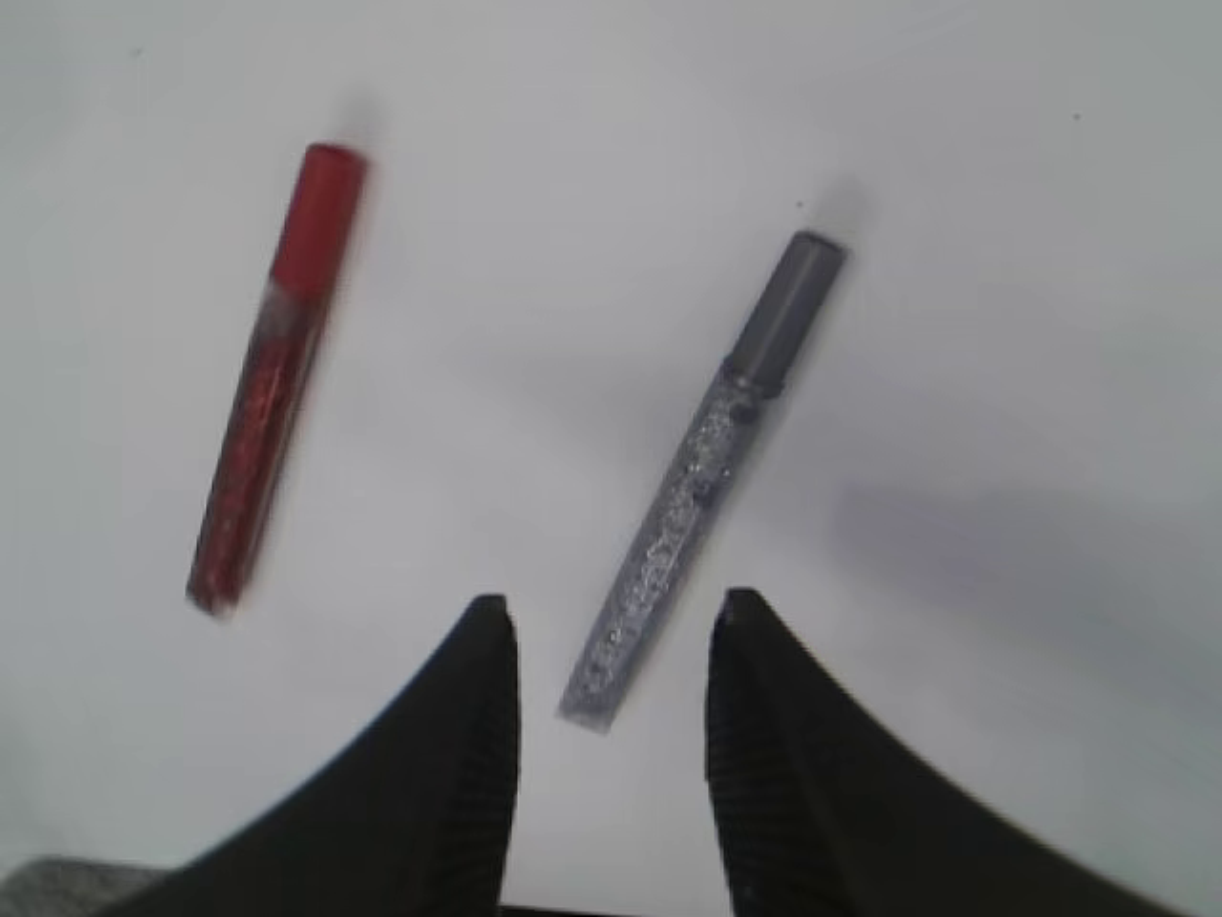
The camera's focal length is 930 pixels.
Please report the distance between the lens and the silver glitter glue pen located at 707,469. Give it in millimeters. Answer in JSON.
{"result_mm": 199}
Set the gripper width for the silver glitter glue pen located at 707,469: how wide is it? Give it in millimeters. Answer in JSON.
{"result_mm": 14}
